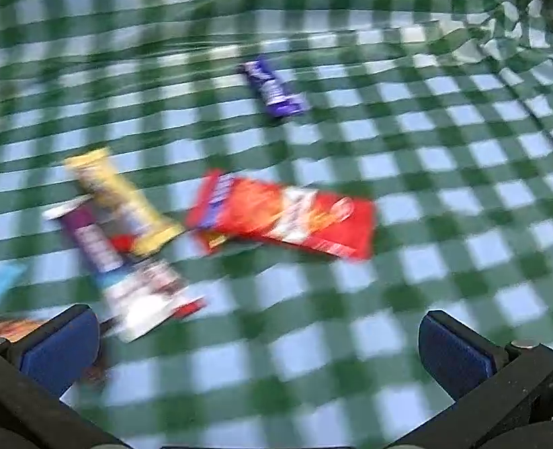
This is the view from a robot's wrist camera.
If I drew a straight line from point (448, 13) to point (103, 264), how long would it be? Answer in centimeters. 55.9 cm
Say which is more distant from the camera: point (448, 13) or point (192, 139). point (448, 13)
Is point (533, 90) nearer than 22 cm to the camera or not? no
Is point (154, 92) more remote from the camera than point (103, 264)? yes
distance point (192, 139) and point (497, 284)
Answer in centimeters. 31.2 cm
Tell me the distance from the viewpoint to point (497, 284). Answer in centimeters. 35.4 cm
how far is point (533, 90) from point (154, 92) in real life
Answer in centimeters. 44.6 cm
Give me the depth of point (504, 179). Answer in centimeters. 43.4 cm
